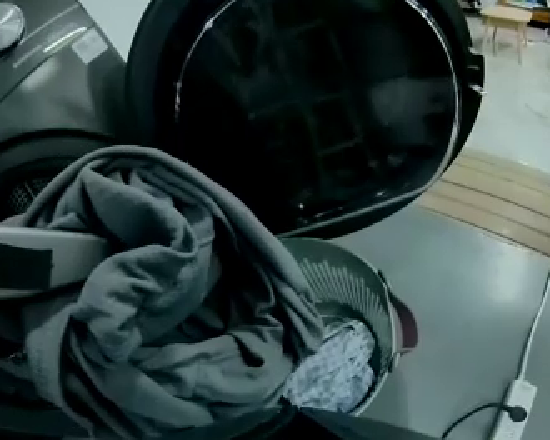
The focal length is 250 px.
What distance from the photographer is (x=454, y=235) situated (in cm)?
62.5

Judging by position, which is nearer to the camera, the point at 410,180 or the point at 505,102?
the point at 410,180

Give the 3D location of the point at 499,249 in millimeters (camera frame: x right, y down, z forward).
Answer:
(611, 45, 541)

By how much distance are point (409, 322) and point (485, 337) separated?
0.315 meters

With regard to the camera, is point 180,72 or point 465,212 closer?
point 180,72

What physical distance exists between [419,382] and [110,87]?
0.757 meters

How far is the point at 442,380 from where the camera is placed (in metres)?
0.394

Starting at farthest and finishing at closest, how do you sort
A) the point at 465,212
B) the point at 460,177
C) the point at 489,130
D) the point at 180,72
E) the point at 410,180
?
the point at 489,130 → the point at 460,177 → the point at 465,212 → the point at 410,180 → the point at 180,72

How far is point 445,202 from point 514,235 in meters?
0.269

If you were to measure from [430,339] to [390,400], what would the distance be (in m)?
0.173

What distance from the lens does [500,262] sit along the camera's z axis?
20.24 inches

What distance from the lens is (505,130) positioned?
1111 mm

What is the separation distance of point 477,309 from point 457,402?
0.759 ft

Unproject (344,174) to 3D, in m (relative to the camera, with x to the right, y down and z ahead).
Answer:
(0.095, -0.066, 0.352)

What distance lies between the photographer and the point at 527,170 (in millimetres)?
836

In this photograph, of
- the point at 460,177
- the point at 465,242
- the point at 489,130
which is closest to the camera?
the point at 465,242

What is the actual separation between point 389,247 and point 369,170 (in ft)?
1.346

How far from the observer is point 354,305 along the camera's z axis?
21.03 inches

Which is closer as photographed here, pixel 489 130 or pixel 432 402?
pixel 432 402

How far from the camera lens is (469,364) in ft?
1.287

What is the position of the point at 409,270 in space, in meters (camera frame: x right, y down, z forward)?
(0.358, 0.123, 0.606)

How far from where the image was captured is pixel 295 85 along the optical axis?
10.71 inches

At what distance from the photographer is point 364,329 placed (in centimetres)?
51.5
